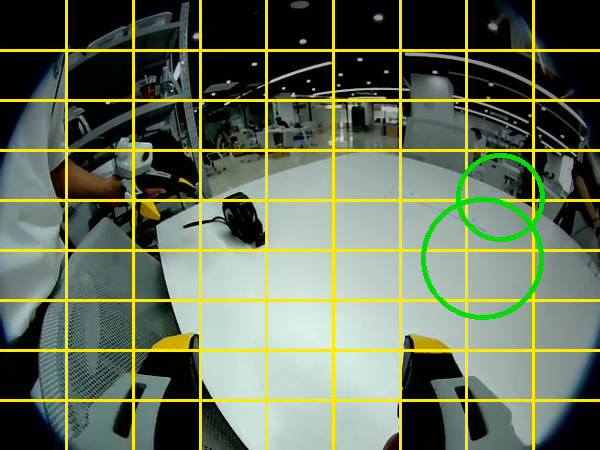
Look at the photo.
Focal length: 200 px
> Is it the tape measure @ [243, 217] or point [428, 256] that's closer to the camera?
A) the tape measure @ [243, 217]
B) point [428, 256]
B) point [428, 256]
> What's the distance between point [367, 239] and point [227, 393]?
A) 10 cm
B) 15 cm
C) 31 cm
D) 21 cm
C) 31 cm
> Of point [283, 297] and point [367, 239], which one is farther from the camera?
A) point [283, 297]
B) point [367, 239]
B) point [367, 239]
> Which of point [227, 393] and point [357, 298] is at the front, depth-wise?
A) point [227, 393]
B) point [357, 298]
A) point [227, 393]
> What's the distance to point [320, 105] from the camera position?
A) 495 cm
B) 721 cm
A) 495 cm
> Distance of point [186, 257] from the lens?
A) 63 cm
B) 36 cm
B) 36 cm
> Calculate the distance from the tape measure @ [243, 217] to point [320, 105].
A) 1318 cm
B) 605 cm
B) 605 cm
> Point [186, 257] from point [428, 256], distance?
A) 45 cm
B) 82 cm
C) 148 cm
A) 45 cm
